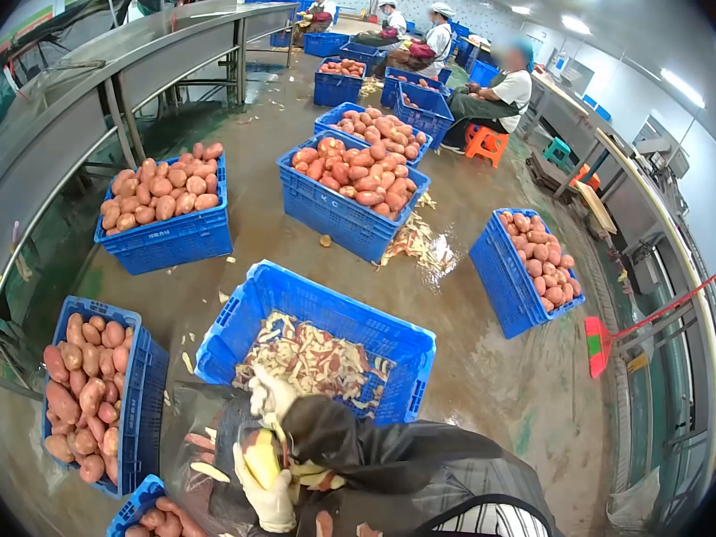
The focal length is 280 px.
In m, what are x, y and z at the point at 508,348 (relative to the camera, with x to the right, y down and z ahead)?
(0.714, 0.382, 1.119)

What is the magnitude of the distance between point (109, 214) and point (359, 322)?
0.984 meters

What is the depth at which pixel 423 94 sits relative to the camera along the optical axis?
198.4 centimetres

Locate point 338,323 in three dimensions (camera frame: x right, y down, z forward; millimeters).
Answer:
(-66, 183, 906)

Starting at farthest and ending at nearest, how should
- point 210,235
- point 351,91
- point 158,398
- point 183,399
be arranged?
1. point 351,91
2. point 210,235
3. point 158,398
4. point 183,399

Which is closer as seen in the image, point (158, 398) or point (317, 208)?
point (158, 398)

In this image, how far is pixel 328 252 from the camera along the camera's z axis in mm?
1192

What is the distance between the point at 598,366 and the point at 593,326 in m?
0.285

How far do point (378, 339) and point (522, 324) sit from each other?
2.269 ft

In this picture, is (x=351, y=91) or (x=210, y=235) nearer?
(x=210, y=235)

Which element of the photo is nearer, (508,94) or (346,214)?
(346,214)

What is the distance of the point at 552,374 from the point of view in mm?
1071

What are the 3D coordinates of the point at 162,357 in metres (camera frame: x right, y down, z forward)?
(-0.682, 0.318, 0.745)

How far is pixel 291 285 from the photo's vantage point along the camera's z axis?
0.817 meters

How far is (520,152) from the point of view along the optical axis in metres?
2.364

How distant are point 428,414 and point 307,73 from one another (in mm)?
3768

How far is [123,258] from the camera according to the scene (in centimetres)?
79.2

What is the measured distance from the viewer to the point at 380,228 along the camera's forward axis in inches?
39.72

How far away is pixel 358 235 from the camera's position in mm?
1093

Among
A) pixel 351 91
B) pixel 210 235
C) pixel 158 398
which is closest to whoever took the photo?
pixel 158 398

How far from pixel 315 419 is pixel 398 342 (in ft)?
1.624

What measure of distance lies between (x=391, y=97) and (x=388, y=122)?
1.046m

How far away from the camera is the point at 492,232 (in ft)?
3.837
